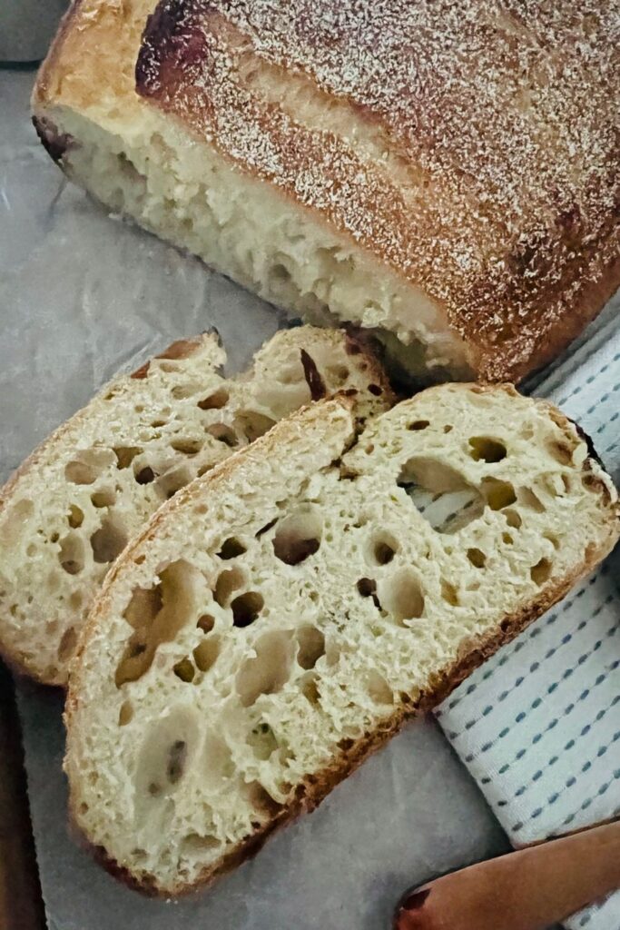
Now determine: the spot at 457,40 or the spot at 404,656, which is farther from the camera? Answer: spot at 457,40
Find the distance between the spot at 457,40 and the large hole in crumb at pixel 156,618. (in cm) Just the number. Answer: 19.0
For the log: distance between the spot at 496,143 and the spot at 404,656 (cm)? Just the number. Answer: 14.9
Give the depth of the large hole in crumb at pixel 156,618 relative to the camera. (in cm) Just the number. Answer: 33.0
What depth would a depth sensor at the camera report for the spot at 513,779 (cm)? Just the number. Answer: 35.9
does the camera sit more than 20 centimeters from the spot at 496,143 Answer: yes
